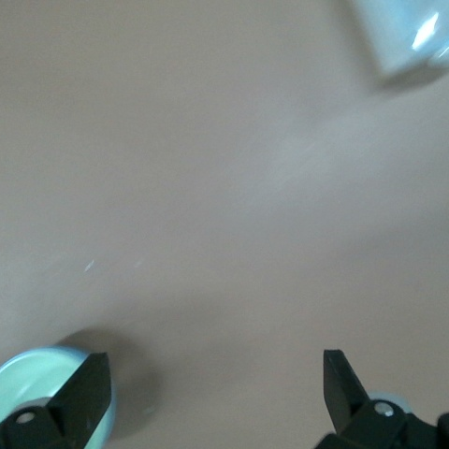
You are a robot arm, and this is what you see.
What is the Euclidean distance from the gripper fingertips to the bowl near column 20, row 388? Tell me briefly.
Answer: My estimate: 0.338 m.
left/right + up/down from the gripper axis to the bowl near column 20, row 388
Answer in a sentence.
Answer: Move 0.226 m to the left and 0.140 m down.
